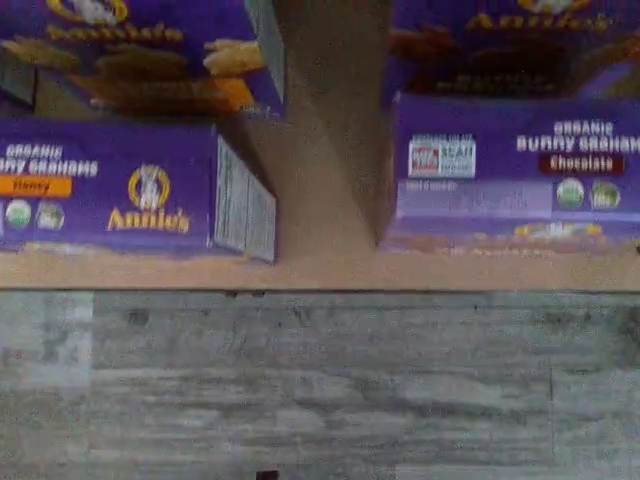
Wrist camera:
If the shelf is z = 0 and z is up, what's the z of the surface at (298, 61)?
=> Its height is 0.0 cm.
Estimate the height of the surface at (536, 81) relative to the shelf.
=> It's 6.6 cm up.
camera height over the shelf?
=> It's 42.7 cm up.
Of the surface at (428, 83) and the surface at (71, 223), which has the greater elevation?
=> The surface at (71, 223) is higher.
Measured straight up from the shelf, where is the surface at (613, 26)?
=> It's 14.0 cm up.
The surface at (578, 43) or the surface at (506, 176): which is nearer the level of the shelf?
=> The surface at (578, 43) is lower.
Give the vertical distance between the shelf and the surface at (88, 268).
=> It's 0.0 cm up.
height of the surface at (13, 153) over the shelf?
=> It's 20.1 cm up.
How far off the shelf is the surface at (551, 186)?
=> Its height is 20.3 cm.
